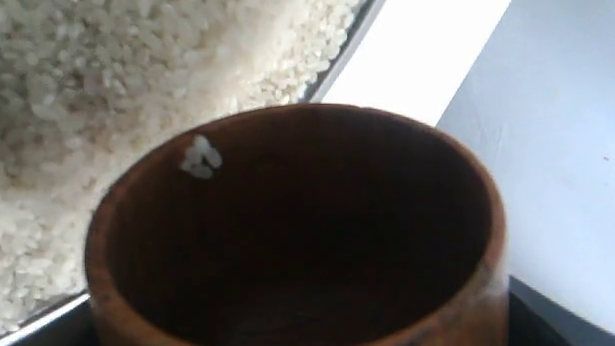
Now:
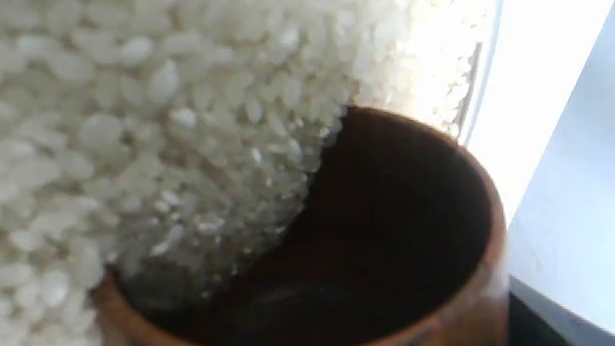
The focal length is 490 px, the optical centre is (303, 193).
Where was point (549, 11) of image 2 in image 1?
out of view
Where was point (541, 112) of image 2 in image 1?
out of view
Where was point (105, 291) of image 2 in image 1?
on the gripper
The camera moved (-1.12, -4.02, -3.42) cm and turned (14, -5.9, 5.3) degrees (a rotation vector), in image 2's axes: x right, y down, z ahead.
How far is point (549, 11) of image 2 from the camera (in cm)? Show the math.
Match in image 1: out of view, so can't triangulate
Depth by eye ≈ 27.8 cm
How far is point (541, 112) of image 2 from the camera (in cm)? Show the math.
Match in image 1: out of view, so can't triangulate
Depth by eye ≈ 36.2 cm
